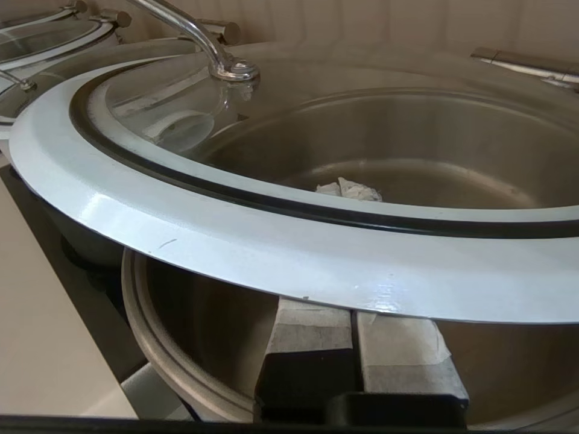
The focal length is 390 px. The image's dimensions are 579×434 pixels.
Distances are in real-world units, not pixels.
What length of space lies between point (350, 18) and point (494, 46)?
18.5 centimetres

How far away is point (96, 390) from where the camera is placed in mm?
299

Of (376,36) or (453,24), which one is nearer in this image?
(453,24)

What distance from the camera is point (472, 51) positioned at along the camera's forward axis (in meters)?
0.383

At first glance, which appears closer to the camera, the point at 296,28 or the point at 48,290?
the point at 48,290

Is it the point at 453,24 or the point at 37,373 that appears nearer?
the point at 37,373

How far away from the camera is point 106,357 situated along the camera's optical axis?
32.0cm

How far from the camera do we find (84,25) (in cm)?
89.0

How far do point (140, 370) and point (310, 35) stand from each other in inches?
18.35

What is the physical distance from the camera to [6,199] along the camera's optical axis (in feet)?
1.907

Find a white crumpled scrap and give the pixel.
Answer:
[348,190]

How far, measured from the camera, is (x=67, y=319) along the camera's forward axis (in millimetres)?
363

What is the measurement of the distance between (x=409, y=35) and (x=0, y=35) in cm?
94.4

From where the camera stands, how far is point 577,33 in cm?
30.3

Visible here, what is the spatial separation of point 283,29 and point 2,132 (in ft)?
1.263

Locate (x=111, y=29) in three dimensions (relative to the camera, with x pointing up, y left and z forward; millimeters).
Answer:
(400, 379, 835)

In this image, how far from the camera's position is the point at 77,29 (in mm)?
865

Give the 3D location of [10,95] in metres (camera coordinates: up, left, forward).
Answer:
(0.164, 0.376, 0.535)
